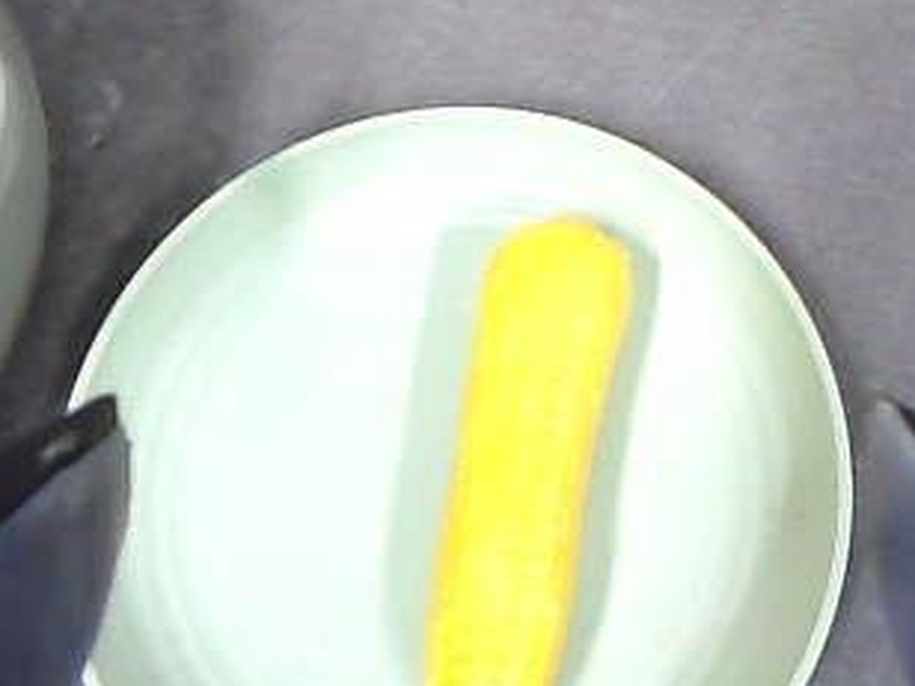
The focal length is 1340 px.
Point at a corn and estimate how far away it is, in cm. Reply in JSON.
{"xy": [530, 488], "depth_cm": 31.7}
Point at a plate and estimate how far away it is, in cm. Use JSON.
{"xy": [268, 446], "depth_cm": 36.3}
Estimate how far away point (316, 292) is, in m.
0.38
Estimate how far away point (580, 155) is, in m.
0.38
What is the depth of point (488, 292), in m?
0.34
